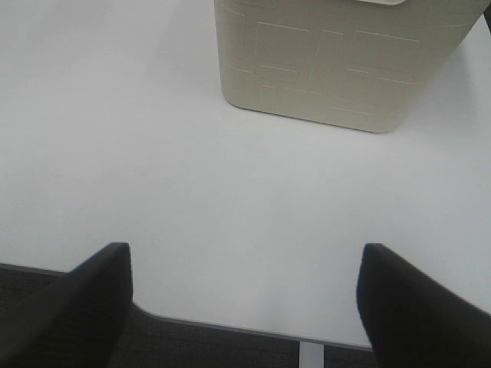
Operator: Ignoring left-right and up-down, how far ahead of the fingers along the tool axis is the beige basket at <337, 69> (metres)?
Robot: 0.302
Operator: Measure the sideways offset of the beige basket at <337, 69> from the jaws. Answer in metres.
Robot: right 0.101
